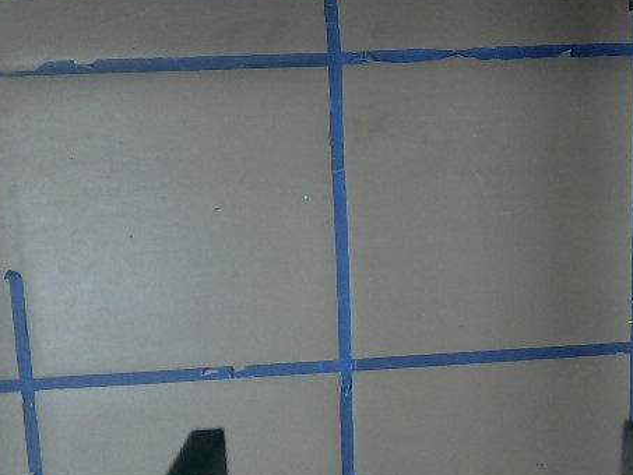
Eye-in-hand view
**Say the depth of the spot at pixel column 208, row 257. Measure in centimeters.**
The depth of the spot at pixel column 208, row 257 is 50.9 cm.

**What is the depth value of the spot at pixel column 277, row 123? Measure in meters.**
The spot at pixel column 277, row 123 appears at a camera distance of 0.492 m.

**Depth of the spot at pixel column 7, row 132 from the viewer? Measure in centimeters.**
From the lens, the spot at pixel column 7, row 132 is about 49.5 cm away.

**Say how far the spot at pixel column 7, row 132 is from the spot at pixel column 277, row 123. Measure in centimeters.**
A straight line from the spot at pixel column 7, row 132 to the spot at pixel column 277, row 123 would be 19.7 cm long.

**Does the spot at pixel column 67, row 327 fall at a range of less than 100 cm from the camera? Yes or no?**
Yes

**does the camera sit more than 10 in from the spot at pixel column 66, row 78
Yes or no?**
Yes

